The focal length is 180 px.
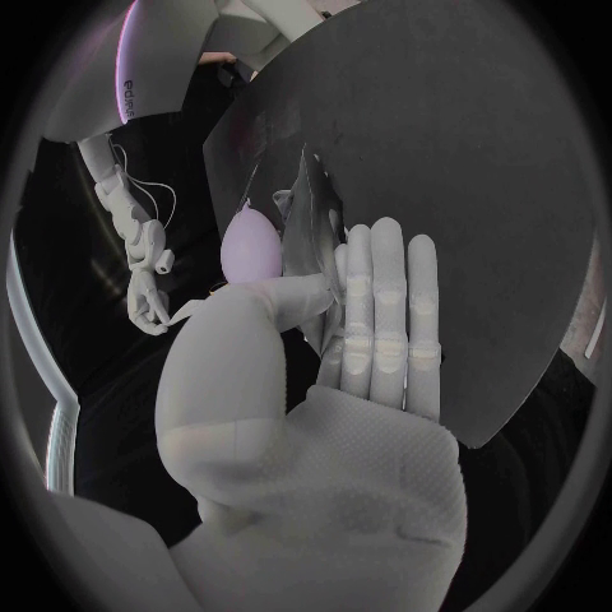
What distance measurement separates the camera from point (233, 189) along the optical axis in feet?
1.773

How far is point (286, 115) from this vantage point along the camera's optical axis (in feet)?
0.917

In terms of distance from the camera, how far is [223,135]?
0.473 meters

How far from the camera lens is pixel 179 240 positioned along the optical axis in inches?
39.32

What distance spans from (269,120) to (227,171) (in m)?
0.313

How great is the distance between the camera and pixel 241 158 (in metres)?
0.446

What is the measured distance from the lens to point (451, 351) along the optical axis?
0.705 feet

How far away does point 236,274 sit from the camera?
37.3 centimetres

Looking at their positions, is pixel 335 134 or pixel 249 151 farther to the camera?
pixel 249 151

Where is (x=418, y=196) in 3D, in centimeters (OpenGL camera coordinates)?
(15.1, 12.0, -18.8)

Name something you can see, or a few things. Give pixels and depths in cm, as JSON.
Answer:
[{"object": "balloon", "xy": [251, 246], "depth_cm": 36.6}]

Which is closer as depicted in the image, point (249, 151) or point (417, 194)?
point (417, 194)

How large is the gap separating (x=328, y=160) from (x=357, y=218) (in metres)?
0.102

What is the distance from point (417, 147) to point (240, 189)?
53.5 centimetres

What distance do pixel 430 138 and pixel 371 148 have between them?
3.45 inches

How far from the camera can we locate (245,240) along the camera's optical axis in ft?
1.189

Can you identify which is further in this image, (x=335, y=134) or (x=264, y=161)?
(x=264, y=161)

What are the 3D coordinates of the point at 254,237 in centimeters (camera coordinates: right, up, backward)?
(-12.2, 12.6, -36.9)
